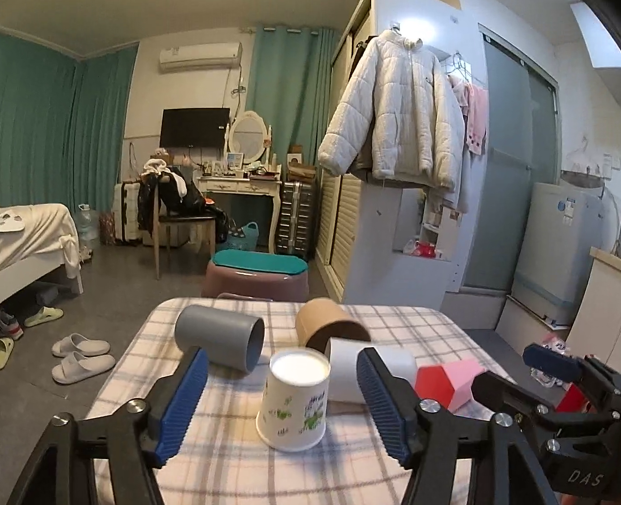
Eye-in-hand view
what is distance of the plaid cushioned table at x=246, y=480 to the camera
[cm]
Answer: 17.0
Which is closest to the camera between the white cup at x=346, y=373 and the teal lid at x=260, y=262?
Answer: white cup
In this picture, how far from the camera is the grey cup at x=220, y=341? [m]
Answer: 0.293
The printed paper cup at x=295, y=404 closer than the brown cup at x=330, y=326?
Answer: yes
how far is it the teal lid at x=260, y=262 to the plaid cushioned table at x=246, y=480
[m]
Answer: 0.747
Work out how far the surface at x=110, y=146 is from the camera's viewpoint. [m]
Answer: 2.460
